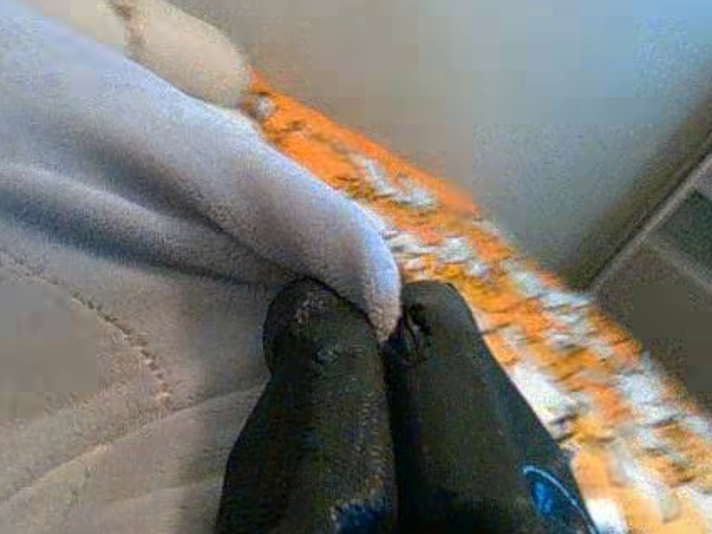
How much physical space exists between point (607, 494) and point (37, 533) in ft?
2.61

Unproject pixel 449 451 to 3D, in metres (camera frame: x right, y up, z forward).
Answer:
(0.009, -0.017, 0.065)

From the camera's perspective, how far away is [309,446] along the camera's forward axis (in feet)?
0.21

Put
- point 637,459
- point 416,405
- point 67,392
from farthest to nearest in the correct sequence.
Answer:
point 637,459, point 67,392, point 416,405

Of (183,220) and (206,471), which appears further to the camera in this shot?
(183,220)

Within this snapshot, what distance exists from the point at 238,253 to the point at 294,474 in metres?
0.04

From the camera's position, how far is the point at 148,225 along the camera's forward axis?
0.10 metres

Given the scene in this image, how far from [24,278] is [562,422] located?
2.732 feet

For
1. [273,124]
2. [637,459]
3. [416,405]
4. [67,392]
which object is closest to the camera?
[416,405]

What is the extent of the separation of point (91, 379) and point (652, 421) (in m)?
1.08

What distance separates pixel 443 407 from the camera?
0.227 feet

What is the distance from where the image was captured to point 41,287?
102mm

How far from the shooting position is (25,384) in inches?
3.69

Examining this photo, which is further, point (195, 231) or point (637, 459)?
point (637, 459)

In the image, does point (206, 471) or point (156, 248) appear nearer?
point (206, 471)

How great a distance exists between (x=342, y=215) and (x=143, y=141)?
0.04 metres

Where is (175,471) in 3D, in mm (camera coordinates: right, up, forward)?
(-22, -25, 82)

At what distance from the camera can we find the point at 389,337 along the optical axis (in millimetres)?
84

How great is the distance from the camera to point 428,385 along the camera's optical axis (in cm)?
7.3

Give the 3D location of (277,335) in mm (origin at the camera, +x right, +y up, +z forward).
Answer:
(-9, -8, 80)

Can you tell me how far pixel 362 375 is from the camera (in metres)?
0.07

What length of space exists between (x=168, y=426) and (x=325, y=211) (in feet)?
0.12

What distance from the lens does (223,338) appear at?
0.327 ft
